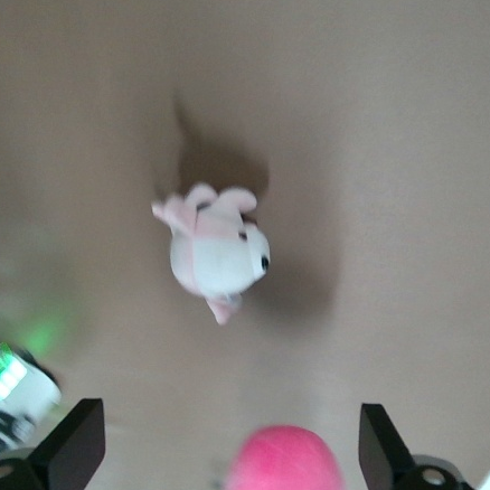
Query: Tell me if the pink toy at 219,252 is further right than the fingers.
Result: no
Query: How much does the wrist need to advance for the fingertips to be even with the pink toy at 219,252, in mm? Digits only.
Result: 397
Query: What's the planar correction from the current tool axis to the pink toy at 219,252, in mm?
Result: left 41 and up 44
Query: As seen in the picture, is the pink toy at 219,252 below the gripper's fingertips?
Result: no
